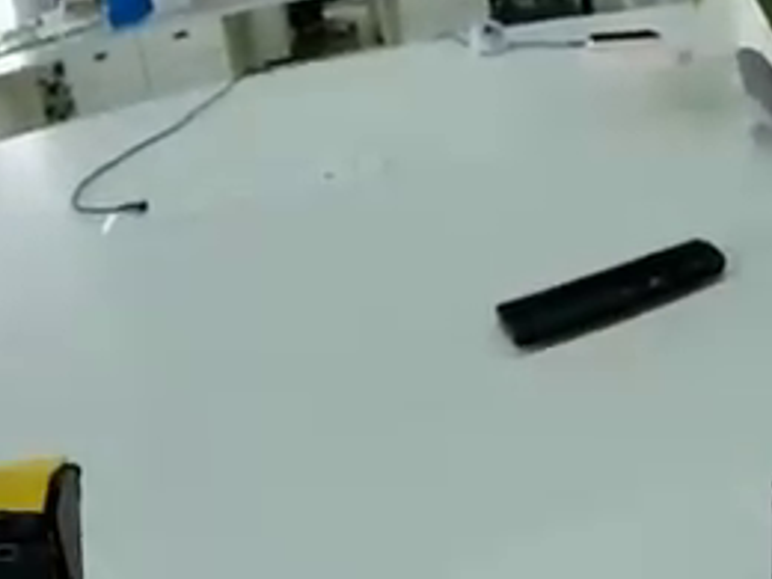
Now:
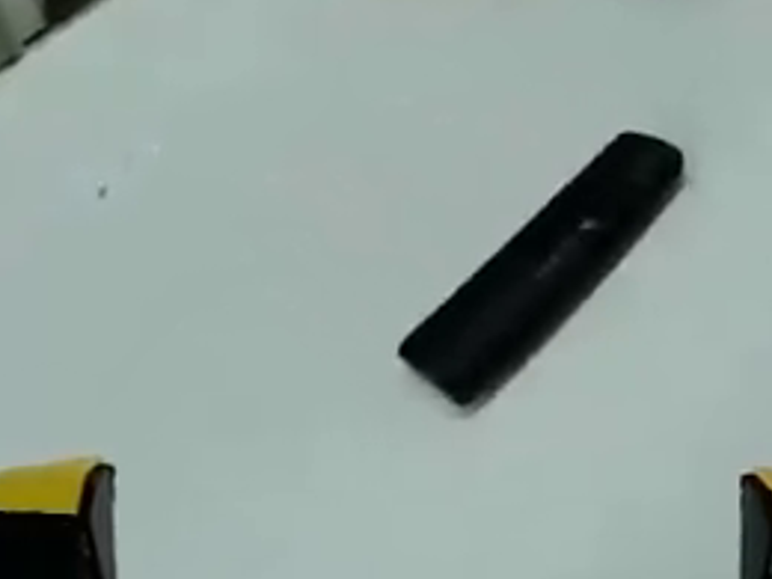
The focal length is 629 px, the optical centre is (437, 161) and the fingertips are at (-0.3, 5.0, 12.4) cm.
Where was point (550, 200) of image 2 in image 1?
[638, 258]
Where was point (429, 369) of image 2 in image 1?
[512, 325]
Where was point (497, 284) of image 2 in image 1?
[582, 291]
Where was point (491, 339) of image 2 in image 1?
[559, 320]
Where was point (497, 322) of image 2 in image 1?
[569, 311]
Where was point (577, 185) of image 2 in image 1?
[657, 257]
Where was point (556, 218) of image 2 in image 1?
[637, 269]
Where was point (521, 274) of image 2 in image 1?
[600, 291]
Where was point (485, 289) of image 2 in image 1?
[574, 291]
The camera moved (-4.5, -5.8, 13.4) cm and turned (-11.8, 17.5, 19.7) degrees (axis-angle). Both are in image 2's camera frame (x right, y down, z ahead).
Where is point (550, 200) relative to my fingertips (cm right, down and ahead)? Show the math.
Match in image 1: (638, 258)
Lens distortion: too large to triangulate
Depth ≈ 27.1 cm
Right of the camera = (x - centre x) × depth / focal length = (550 - 437) × 27.1 / 629 = 4.9 cm
Down from the camera = (y - centre y) × depth / focal length = (200 - 161) × 27.1 / 629 = 1.7 cm
Offset = (right, down, depth) - fingertips = (4.9, 1.7, 27.1) - (-0.3, 5.0, 12.4) = (5.2, -3.3, 14.7) cm
Is that point where the fingertips would close? no
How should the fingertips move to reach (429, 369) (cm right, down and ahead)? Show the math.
Match in image 1: (512, 325)
Lens distortion: small
Corrected for the turn = (512, 325) rotated by (11.8, -17.5, -19.7) degrees = (350, 192)
Shift in y = 192 - 369 = -177 px
Pixels from centre = 192 - 161 = 31 px
Depth = (focal length × move down - pixels from centre × move ahead) / shift = (629 × (-5.8) - 31 × 13.4) / (-177) = (-3648.2 - 415.4) / (-177) = -4063.6 / (-177) = 23.0 cm
Right of the camera ≈ -0.3 cm
Down from the camera ≈ 7.9 cm
Offset = (right, down, depth) - fingertips = (-0.3, 7.9, 23.0) - (-0.3, 5.0, 12.4) = (0.0, 2.9, 10.6) cm
Is that point where the fingertips would close? no
